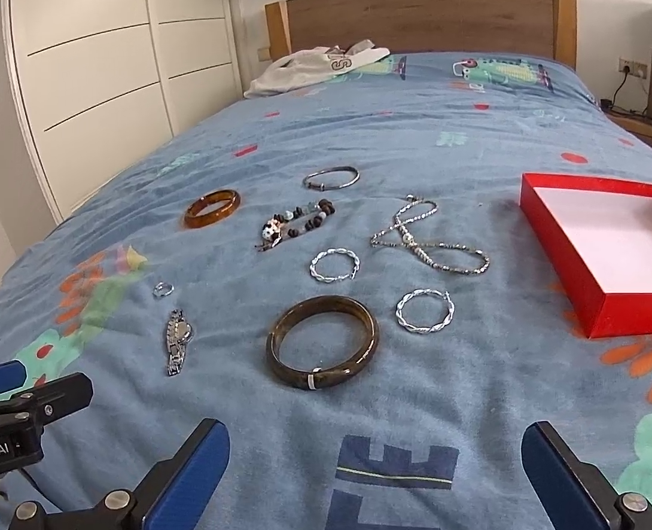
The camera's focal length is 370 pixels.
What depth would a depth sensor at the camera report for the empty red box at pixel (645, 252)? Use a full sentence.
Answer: The z-distance from the camera to the empty red box at pixel (645, 252) is 25.4 centimetres.
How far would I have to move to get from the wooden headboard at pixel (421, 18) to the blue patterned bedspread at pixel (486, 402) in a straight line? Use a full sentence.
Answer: Taking depth into account, the wooden headboard at pixel (421, 18) and the blue patterned bedspread at pixel (486, 402) are 187.9 centimetres apart.
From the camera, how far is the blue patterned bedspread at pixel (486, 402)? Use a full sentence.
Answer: The depth of the blue patterned bedspread at pixel (486, 402) is 17.8 centimetres.
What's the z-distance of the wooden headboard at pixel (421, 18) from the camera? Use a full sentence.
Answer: The wooden headboard at pixel (421, 18) lies at roughly 148.2 centimetres from the camera.
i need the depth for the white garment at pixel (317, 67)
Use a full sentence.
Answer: The camera is separated from the white garment at pixel (317, 67) by 140.2 centimetres.
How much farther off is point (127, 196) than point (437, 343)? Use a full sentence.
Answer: Measured from the camera, point (127, 196) sits behind point (437, 343) by 40.5 centimetres.
